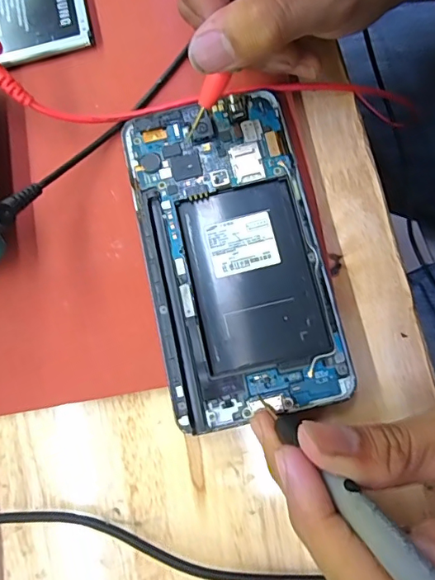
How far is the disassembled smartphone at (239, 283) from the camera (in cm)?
21.9
